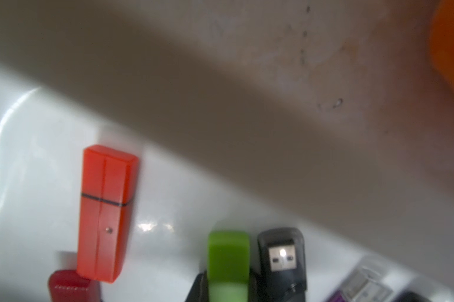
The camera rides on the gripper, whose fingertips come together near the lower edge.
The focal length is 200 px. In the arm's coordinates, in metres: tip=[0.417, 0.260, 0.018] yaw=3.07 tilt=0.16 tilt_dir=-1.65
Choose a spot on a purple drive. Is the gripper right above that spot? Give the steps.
Purple drive: pixel (361, 293)
Where the gripper would land: (223, 286)
Offset right in the image ≈ 0.068 m
Offset up in the image ≈ -0.004 m
Image right, in the arm's axes = (cos(yaw), sin(yaw)) = (cos(3.07), sin(3.07)) = (-0.997, 0.072)
Image up, in the arm's axes = (-sin(yaw), cos(yaw)) = (-0.072, -0.997)
Move = offset right * image right + offset up * image up = 0.068 * (-0.997, 0.072) + (-0.004) * (-0.072, -0.997) = (-0.068, 0.009) m
Target = tip + move = (0.417, 0.260) + (-0.068, 0.009) = (0.349, 0.269) m
Length of the move = sqrt((-0.068)^2 + 0.009^2) = 0.069 m
Lined up (within 0.02 m)? 0.069 >= 0.02, so no
